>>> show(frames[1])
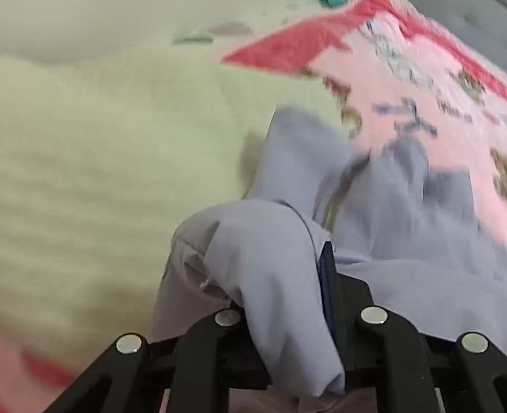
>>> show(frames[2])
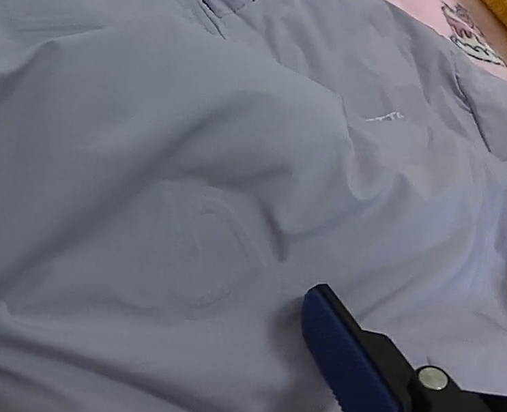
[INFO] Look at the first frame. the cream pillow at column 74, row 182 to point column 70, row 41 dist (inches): 16.4
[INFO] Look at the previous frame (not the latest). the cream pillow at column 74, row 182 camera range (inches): 9.6
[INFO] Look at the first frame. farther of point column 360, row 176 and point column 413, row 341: point column 360, row 176
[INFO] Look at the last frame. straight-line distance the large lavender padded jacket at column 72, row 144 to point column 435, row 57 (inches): 12.3
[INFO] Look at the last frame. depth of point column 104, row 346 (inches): 4.1
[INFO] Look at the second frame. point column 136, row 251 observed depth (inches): 4.6
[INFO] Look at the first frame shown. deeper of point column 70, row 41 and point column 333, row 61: point column 333, row 61
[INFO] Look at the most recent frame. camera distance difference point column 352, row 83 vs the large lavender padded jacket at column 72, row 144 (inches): 5.8
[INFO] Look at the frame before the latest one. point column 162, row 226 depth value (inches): 10.5
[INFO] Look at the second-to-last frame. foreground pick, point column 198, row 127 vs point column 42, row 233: point column 42, row 233
